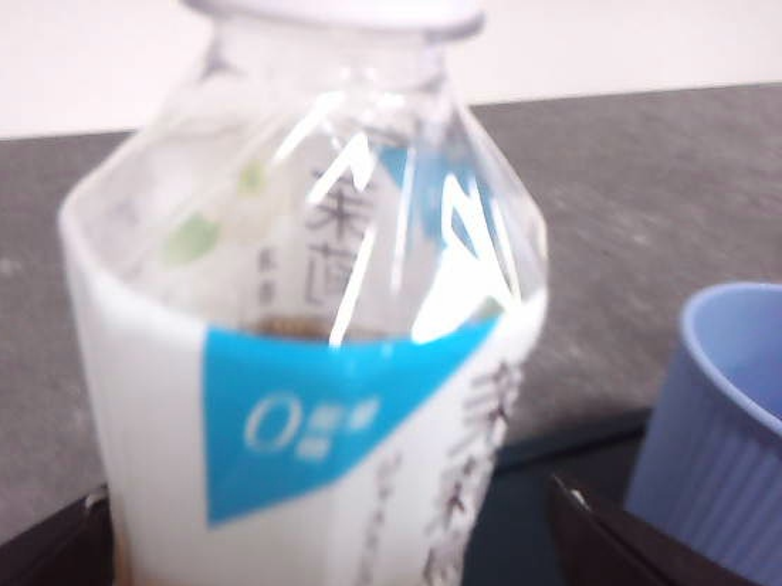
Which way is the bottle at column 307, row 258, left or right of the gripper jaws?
That's left.
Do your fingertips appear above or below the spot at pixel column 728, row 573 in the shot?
In the shot, the fingertips are above the spot at pixel column 728, row 573.
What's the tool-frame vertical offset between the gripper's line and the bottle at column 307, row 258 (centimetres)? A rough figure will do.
About 2 cm up.
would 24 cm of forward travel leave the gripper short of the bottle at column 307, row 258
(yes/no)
No
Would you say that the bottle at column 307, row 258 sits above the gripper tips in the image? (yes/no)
Yes.
